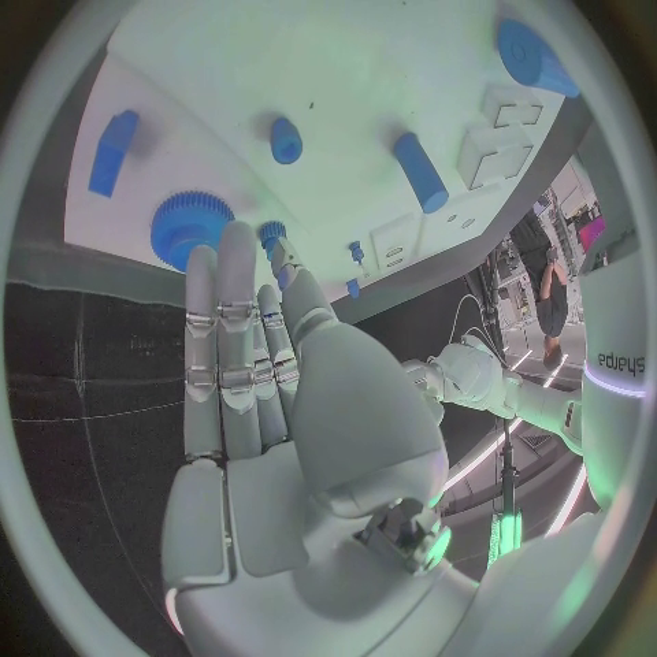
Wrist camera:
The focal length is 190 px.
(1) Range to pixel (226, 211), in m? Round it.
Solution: Around 0.10 m
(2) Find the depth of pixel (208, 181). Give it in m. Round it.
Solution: Around 0.08 m
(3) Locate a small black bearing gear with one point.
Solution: No small black bearing gear in view
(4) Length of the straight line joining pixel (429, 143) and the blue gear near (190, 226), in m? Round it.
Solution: Around 0.16 m
